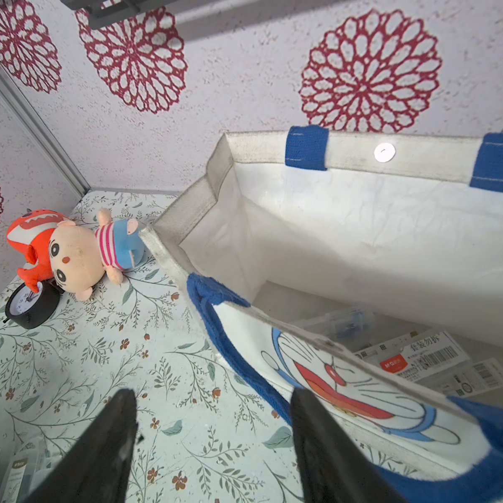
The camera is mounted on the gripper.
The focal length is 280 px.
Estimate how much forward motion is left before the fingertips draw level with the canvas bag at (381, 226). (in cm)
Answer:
16.9 centimeters
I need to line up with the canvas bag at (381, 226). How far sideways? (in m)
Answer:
right: 0.147 meters
